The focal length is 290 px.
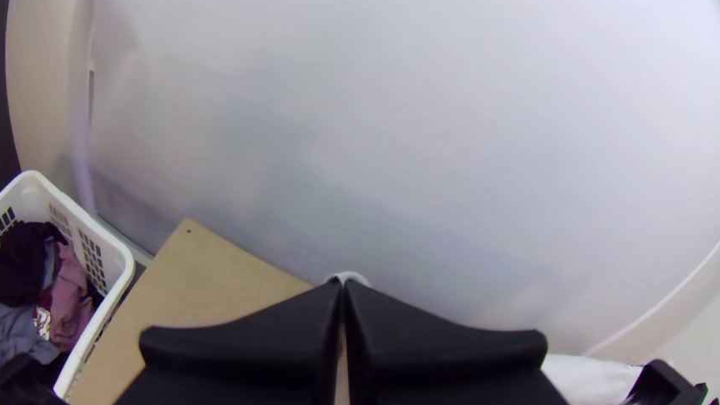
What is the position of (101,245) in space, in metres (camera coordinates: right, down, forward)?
(-0.487, 0.077, 0.387)

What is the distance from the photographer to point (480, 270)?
0.60 metres

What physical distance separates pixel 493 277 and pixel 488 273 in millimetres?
21

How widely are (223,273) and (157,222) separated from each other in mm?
332

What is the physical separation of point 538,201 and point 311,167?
0.42 m

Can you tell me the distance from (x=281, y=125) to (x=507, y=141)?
36.5 cm

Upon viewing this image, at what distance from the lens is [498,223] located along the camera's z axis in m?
0.52

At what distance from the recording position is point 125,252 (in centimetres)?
39.1

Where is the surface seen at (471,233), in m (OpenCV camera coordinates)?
(0.219, 0.059, 0.542)

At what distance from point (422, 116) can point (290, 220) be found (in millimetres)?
328

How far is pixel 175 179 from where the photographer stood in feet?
1.78

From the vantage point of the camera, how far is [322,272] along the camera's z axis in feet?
2.16

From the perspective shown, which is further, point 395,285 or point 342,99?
point 395,285

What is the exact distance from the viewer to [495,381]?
0.131 feet

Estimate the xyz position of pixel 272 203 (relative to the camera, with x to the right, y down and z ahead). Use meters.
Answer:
(-0.172, 0.002, 0.556)

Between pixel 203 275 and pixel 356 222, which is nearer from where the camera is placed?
pixel 203 275

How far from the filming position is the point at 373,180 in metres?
0.50

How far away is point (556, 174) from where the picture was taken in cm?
43.4

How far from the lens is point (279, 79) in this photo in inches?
15.70

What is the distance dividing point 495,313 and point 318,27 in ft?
2.50

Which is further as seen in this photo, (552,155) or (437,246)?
(437,246)
